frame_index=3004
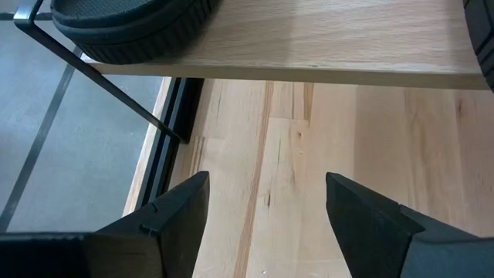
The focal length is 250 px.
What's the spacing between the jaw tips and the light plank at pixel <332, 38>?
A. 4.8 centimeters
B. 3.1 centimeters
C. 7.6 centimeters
C. 7.6 centimeters
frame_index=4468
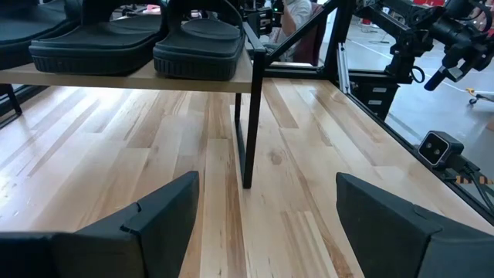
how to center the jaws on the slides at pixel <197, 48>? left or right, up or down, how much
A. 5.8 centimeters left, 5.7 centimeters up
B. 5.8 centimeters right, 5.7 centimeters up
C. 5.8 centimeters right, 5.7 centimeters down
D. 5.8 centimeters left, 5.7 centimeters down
A. 5.8 centimeters left, 5.7 centimeters up
